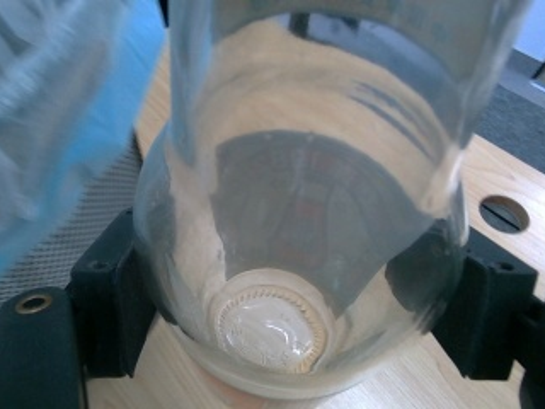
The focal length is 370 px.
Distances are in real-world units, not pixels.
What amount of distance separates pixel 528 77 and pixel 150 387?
1.797 meters

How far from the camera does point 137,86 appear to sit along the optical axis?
6.67 inches

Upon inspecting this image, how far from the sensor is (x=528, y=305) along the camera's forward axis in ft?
0.244

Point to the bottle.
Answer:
(297, 212)

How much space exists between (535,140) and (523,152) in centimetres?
8.5

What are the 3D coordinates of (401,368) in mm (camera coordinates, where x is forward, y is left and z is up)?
(321, -108, -140)

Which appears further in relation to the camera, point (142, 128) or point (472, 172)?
point (142, 128)

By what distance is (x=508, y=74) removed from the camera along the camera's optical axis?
1.570 m

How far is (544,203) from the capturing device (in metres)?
0.423

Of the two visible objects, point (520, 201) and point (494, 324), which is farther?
point (520, 201)

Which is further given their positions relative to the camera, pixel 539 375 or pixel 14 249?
pixel 14 249

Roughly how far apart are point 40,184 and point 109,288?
0.278ft

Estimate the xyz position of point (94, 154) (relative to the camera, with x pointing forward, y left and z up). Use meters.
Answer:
(0.150, 0.075, 0.021)

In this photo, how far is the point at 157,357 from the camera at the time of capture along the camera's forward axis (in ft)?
1.041

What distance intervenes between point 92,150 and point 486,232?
15.46 inches

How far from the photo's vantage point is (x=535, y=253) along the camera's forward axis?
387mm

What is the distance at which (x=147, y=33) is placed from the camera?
172 mm

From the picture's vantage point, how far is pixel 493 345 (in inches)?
3.02
